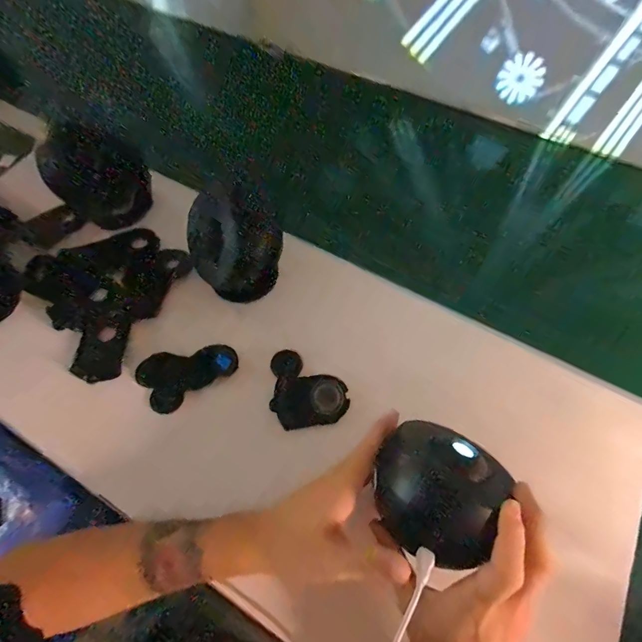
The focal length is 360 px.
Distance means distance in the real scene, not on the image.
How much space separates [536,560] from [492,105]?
0.698 meters

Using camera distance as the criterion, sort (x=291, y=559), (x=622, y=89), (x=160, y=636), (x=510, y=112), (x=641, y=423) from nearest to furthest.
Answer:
(x=291, y=559), (x=160, y=636), (x=641, y=423), (x=622, y=89), (x=510, y=112)

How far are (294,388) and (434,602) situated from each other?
229 millimetres

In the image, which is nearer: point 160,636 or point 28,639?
point 28,639

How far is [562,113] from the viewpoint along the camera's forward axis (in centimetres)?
60.0

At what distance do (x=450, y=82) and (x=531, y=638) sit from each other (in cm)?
81.1

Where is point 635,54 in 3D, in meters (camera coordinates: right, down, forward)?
(0.446, -0.378, 0.504)

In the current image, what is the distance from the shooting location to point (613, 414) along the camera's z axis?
42.5 cm

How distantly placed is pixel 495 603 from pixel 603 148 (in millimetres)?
710

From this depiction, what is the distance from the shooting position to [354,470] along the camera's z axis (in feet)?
0.992

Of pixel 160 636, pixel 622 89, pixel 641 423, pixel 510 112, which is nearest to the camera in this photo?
pixel 160 636

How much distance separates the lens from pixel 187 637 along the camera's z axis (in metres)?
0.344

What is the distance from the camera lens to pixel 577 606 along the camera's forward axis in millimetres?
350

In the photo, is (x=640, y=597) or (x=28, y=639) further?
(x=640, y=597)

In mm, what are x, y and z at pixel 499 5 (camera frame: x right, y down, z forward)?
(273, -483, 544)

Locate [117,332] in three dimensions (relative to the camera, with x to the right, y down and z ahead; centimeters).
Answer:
(-25.3, 1.4, 44.1)

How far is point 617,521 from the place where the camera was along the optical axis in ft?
1.207

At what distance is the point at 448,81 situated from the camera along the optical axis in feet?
2.133

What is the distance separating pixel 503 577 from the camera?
0.238 m

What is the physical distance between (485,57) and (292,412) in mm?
660

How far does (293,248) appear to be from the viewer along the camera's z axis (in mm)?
477

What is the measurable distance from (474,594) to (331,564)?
0.331 feet

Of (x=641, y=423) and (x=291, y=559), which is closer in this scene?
(x=291, y=559)
